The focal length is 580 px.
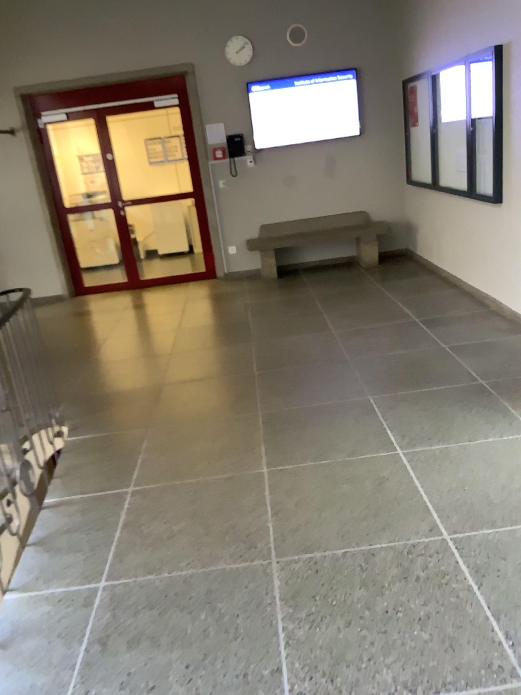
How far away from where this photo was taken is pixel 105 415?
150 inches

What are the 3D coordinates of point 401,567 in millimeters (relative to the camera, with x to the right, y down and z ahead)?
(529, 845, 2162)

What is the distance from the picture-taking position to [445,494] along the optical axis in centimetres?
255

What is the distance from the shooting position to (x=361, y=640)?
73.9 inches

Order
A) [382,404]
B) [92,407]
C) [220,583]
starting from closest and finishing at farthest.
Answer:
1. [220,583]
2. [382,404]
3. [92,407]

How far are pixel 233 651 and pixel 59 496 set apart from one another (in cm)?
139

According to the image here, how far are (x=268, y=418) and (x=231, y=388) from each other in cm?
58

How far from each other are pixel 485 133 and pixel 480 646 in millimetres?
3825

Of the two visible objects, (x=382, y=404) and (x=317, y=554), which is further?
(x=382, y=404)

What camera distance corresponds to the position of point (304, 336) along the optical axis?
481cm

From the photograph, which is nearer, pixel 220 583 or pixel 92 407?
pixel 220 583

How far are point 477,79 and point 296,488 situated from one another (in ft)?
11.7

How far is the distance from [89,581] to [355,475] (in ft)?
4.17

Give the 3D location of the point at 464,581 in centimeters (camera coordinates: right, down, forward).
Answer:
(73, 85, 206)

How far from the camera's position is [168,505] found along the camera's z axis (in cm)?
276

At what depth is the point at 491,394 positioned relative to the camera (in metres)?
3.41

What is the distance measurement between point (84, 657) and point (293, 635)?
71 centimetres

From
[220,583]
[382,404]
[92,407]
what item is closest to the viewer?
[220,583]

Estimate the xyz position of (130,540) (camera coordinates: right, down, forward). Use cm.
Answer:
(-56, 87, 253)

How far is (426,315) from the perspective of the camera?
16.1ft

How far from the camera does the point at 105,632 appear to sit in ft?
6.75

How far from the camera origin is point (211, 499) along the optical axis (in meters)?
2.76
